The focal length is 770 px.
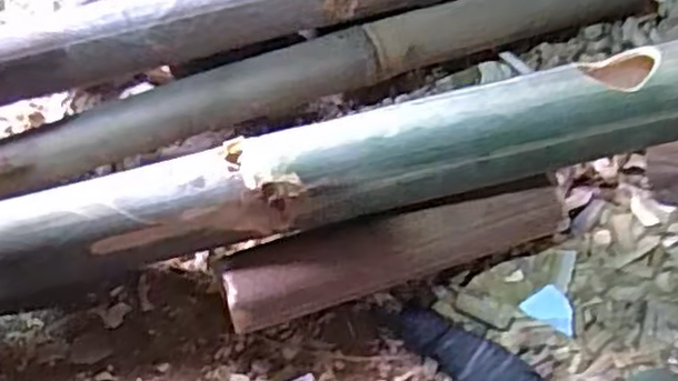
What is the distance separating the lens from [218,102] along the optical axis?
1.914ft

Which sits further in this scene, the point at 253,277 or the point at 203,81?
the point at 203,81

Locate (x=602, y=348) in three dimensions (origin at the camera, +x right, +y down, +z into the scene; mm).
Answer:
(187, 113, 555)

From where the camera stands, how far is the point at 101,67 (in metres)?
0.57

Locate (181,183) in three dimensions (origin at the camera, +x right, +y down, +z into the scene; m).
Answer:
(-0.103, -0.004, 0.498)

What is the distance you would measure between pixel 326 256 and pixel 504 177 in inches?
5.05

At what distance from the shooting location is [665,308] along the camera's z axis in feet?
1.85

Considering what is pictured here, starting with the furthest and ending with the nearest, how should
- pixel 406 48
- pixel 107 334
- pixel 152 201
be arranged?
pixel 406 48 > pixel 107 334 > pixel 152 201

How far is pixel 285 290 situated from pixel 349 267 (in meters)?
0.05

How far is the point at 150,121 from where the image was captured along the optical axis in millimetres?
577

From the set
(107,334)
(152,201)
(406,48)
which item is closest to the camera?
(152,201)

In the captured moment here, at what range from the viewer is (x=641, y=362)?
55.0cm

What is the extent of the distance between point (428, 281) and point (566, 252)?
0.11 meters

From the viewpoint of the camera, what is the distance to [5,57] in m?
0.54

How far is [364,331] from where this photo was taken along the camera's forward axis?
0.55 metres

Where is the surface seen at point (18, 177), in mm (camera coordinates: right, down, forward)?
(-241, -10, 568)

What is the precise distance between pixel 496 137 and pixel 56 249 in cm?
29.3

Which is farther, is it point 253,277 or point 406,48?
point 406,48

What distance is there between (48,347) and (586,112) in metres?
0.40

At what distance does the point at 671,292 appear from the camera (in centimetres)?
57.1

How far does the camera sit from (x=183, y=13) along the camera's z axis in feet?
1.83

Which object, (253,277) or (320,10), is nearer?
(253,277)

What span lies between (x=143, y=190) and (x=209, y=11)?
14.9 centimetres
